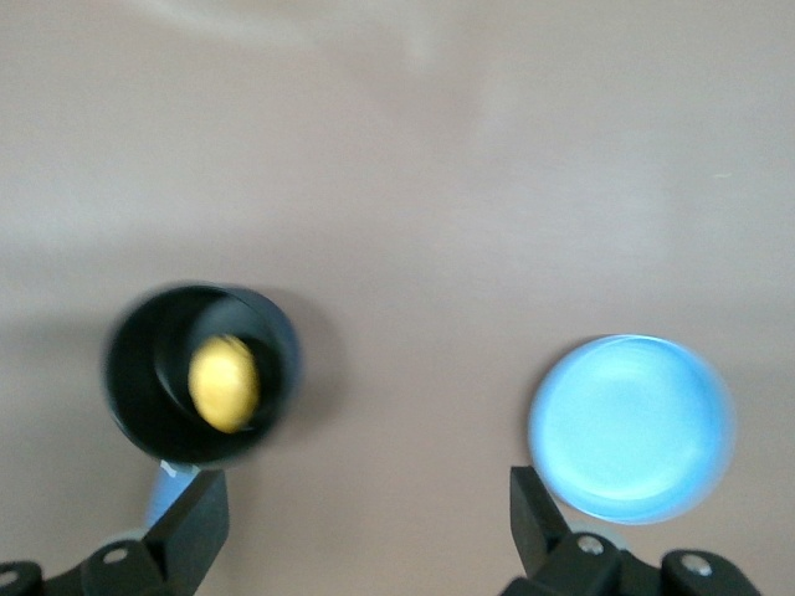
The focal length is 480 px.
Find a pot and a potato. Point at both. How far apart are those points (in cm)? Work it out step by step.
Pot: pixel (136, 374), depth ≈ 46.5 cm
Potato: pixel (222, 381), depth ≈ 46.2 cm
Offset across the image ≈ 8.6 cm
Depth offset = 46.5 - 46.2 = 0.3 cm
Straight-line distance = √(offset across the image² + depth offset²) = √(8.6² + 0.3²) = 8.6 cm
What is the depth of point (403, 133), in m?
0.496
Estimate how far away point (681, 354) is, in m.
0.500
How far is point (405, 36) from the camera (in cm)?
48.8
